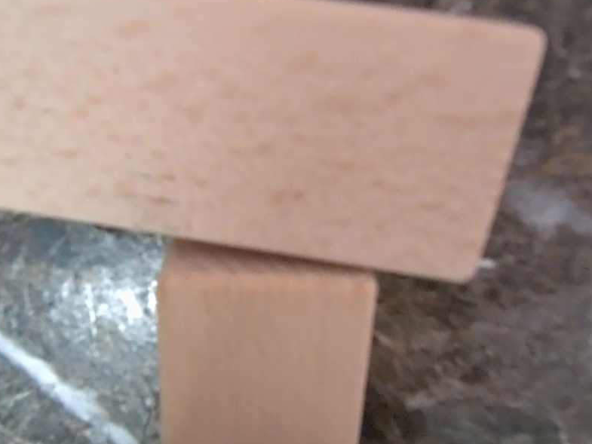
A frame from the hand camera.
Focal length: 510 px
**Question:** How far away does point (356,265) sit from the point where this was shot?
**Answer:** I'd say 6.9 cm.

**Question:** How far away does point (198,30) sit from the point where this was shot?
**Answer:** I'd say 5.7 cm.

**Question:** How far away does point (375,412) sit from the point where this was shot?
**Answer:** I'd say 9.4 cm.

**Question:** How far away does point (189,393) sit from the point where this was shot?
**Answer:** I'd say 7.0 cm.

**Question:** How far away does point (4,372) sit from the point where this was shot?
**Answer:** I'd say 9.3 cm.

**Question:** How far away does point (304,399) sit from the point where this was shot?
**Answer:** I'd say 7.2 cm.

